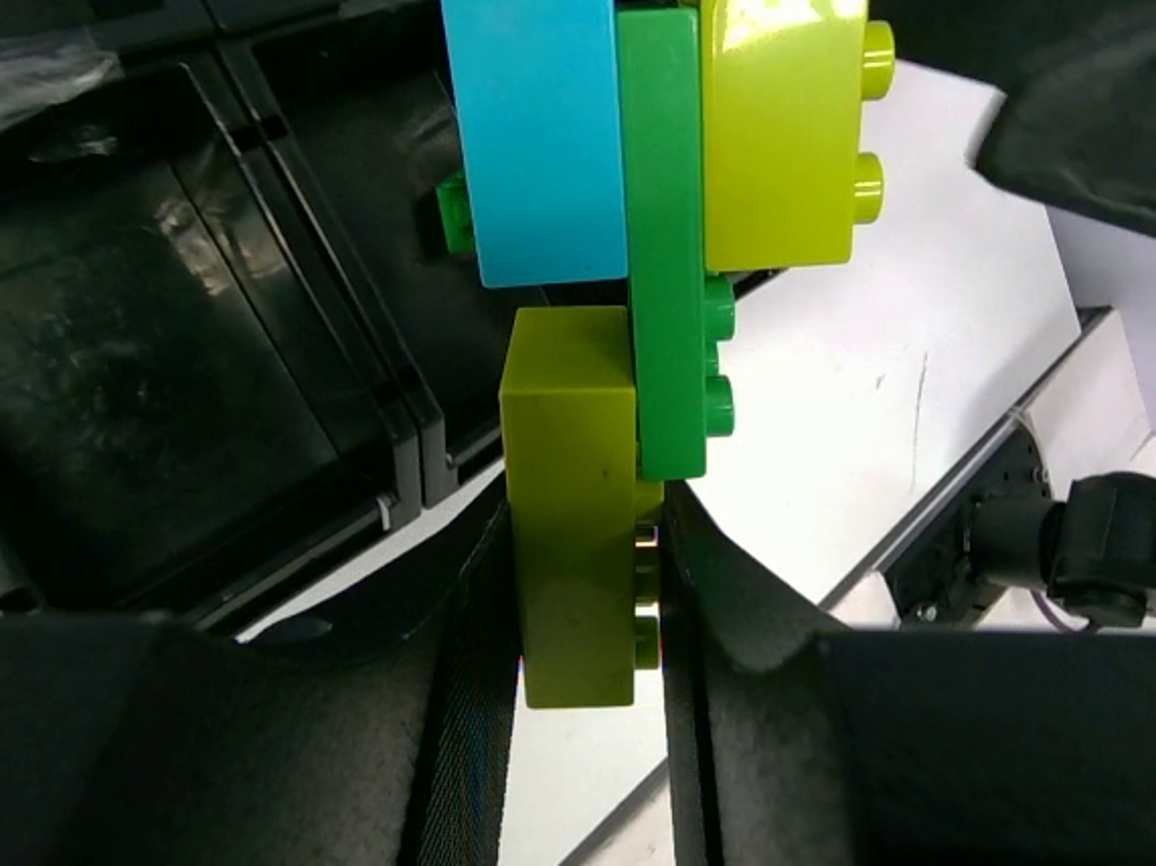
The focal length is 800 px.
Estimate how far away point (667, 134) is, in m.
0.091
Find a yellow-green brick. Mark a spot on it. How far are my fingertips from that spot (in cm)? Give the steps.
Where the fingertips would meet: at (593, 479), depth ≈ 14.9 cm
Yellow-green brick: at (567, 379), depth ≈ 11.1 cm
Ahead = object depth - fingertip depth = 11.1 - 14.9 = -3.8 cm
Right of the fingertips ≈ -0.2 cm
Down from the fingertips ≈ -1.9 cm
Distance = sqrt(ahead^2 + right^2 + down^2) = sqrt((-3.8)^2 + (-0.2)^2 + (-1.9)^2) = 4.3 cm
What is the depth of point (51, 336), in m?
0.272
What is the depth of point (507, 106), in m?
0.088
